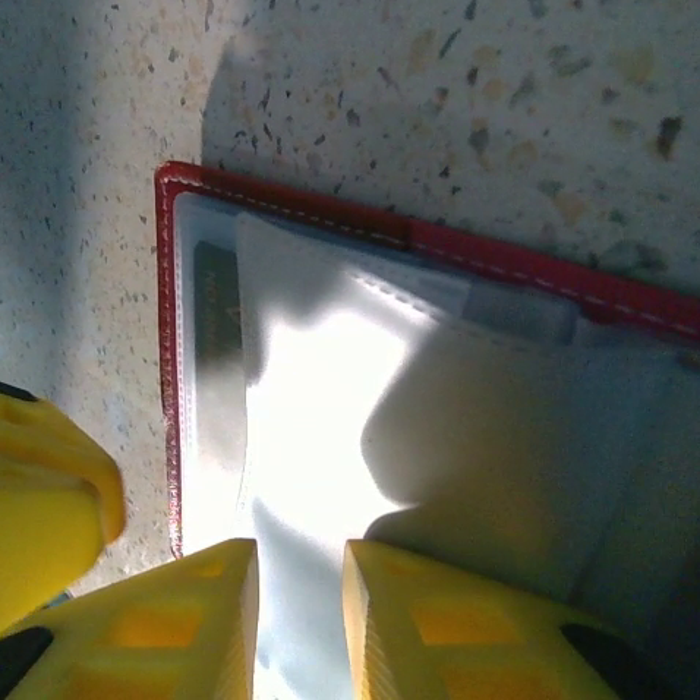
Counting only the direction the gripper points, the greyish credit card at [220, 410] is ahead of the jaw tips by 3.5 centimetres.
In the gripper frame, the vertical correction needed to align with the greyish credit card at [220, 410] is 0.8 centimetres up.
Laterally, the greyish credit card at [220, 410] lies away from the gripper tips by 1.7 centimetres to the left.
